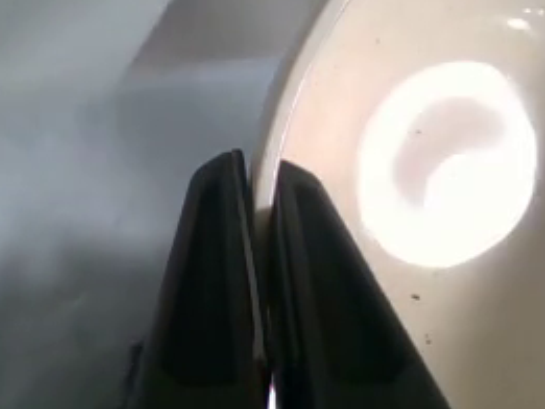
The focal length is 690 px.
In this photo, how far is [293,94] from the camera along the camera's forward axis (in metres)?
0.11

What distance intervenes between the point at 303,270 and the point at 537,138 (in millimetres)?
99

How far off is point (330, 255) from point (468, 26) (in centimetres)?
7.9

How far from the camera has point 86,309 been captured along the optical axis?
0.69 m

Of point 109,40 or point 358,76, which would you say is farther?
point 109,40

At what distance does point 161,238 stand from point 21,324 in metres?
0.17

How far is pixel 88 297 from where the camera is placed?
0.69m

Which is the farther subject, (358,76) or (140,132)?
(140,132)

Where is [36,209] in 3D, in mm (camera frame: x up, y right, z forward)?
(-5, -241, 667)

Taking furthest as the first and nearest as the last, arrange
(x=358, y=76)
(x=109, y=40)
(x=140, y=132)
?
(x=140, y=132) > (x=109, y=40) > (x=358, y=76)

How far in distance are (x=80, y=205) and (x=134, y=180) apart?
64mm

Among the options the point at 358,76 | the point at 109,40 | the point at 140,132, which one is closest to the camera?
the point at 358,76

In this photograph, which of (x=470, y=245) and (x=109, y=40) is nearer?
(x=470, y=245)

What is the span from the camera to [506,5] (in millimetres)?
152

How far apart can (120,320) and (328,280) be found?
639 mm

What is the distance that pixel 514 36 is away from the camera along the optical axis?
0.16 m

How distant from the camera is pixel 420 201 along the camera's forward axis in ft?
0.55

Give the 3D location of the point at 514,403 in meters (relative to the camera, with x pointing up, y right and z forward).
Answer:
(-0.048, 0.058, 0.168)

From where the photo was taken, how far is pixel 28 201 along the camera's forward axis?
66.4 cm

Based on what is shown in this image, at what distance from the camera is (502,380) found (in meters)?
0.17

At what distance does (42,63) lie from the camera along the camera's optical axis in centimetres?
44.9

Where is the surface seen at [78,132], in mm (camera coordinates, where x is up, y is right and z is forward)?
(75, -202, 684)

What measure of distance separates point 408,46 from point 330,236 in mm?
64
